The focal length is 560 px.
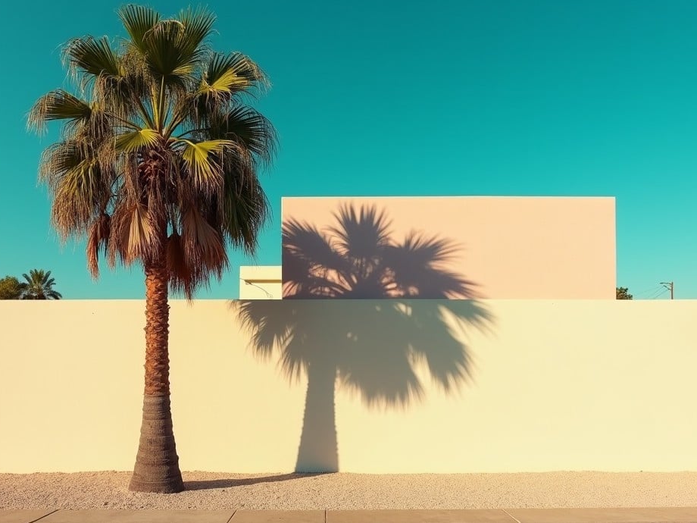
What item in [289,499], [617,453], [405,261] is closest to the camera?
[289,499]

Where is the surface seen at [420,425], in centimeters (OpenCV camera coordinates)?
(120, 272, 936)

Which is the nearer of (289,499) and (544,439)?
(289,499)

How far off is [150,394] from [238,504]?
1974mm

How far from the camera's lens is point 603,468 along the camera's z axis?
30.5ft

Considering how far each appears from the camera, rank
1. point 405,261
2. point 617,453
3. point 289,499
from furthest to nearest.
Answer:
point 405,261, point 617,453, point 289,499

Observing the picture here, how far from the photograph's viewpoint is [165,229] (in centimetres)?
805

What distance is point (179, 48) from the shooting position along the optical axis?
7953 millimetres

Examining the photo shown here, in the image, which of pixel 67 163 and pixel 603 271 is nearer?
pixel 67 163

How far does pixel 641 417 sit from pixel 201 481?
7.17 m

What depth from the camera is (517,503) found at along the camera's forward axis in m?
7.63

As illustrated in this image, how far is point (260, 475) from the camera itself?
9156mm

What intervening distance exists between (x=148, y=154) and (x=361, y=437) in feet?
18.2

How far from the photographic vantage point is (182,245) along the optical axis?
818 cm

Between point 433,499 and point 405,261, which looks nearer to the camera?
point 433,499

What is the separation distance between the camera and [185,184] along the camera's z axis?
7.86 metres

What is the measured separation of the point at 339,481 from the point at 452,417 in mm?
2137

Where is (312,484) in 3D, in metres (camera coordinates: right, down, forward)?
(-0.55, 3.38, 8.51)

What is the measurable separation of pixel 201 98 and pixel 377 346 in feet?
15.8

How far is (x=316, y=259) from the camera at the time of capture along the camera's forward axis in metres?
12.5

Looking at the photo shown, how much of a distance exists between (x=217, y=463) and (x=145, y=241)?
3.98 metres

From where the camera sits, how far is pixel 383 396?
936cm

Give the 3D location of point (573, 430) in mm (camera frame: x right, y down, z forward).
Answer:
(3698, 2789, 9326)
